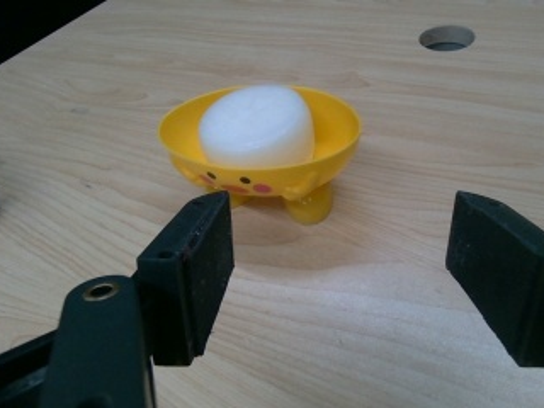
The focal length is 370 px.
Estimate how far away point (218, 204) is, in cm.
9.5
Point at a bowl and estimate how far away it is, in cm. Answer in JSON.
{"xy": [337, 138], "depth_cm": 21.8}
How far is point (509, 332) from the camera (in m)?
0.079
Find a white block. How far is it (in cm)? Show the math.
Position in the image: (257, 124)
Endpoints: (199, 126), (311, 126)
Size in the image = 311 - 199 = 112 px
Real size ≈ 6.3 cm
Distance = focal length · real size / size in the image = 370 · 6.3 / 112 = 20.8 cm
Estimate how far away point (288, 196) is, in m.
0.203
